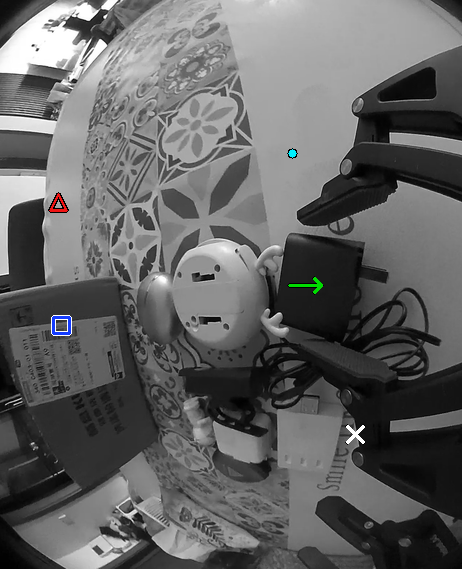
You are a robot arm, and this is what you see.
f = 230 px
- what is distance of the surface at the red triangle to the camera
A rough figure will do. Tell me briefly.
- The depth is 35 cm.
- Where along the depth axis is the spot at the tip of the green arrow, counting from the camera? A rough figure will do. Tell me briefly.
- About 10 cm.
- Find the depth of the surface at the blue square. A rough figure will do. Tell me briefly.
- Somewhere near 17 cm.
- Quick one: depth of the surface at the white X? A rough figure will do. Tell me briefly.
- 13 cm, roughly.
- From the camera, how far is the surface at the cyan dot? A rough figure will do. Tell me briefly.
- Maybe 13 cm.
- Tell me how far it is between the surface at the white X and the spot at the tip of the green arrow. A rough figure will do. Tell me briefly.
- It's about 13 cm.
